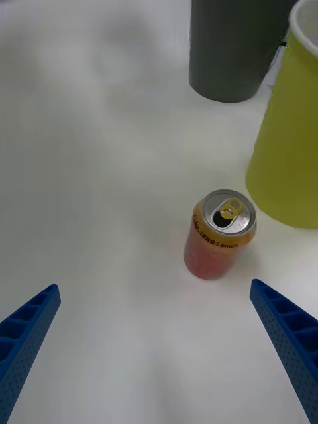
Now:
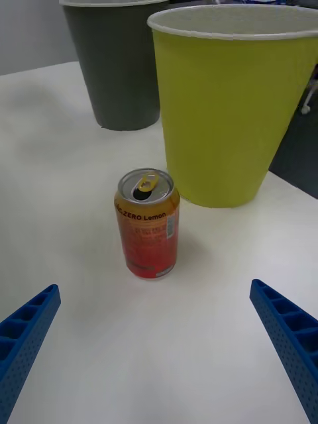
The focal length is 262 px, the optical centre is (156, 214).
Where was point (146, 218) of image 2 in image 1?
[218, 244]
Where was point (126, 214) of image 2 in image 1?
[201, 233]
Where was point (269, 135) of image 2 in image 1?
out of view
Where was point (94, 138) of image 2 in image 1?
[181, 102]
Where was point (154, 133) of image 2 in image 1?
[244, 113]
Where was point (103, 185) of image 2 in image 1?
[179, 163]
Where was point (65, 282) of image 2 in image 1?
[127, 255]
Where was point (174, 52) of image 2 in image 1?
[308, 73]
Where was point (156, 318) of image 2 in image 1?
[195, 315]
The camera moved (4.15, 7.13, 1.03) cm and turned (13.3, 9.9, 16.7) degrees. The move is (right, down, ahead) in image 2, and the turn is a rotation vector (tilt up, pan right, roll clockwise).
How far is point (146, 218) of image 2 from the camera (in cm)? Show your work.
In image 1: (218, 244)
Lens distortion: small
Without the rotation = (218, 244) rotated by (-13.3, -9.9, -16.7) degrees = (189, 293)
Parallax in y = 293 − 218 = 75 px
Pixels from centre = 293 − 214 = 79 px
Depth = (focal length × move down − pixels from centre × move ahead) / parallax = (262 × 7.13 − 79 × 1.03) / 75 = (1868.06 − 81.37) / 75 = 1786.69 / 75 = 23.8 cm
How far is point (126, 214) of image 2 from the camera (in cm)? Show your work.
In image 1: (201, 233)
Lens distortion: small
Without the rotation = (201, 233) rotated by (-13.3, -9.9, -16.7) degrees = (169, 287)
Parallax in y = 287 − 214 = 73 px
Pixels from centre = 287 − 214 = 73 px
Depth = (focal length × move down − pixels from centre × move ahead) / parallax = (262 × 7.13 − 73 × 1.03) / 73 = (1868.06 − 75.19) / 73 = 1792.87 / 73 = 24.6 cm
